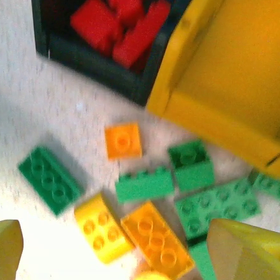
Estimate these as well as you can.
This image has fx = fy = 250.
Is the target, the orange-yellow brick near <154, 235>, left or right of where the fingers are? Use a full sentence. With the gripper as reference, the orange-yellow brick near <154, 235> sits to the right.
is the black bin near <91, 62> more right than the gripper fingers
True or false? false
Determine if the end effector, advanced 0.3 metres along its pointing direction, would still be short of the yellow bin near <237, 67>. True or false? false
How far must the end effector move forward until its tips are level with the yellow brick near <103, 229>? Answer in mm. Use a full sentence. The fingertips would draw even with the yellow brick near <103, 229> after a forward move of 96 millimetres.
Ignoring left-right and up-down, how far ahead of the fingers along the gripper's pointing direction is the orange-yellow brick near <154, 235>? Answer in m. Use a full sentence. The fingertips would draw even with the orange-yellow brick near <154, 235> after a forward move of 0.085 metres.
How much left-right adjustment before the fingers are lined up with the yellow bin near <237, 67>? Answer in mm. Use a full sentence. Lining my fingers up with the yellow bin near <237, 67> takes a sideways move of 115 millimetres to the right.
